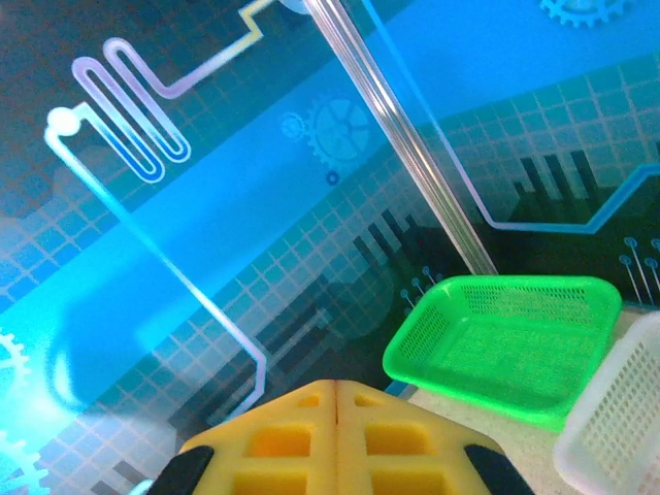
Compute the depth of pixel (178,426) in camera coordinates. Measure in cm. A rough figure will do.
70 cm
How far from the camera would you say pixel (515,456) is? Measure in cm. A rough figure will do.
59 cm
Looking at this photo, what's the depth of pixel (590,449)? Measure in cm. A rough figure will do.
47 cm
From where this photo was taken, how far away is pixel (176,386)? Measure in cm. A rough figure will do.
69 cm
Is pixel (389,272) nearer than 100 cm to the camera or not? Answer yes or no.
yes
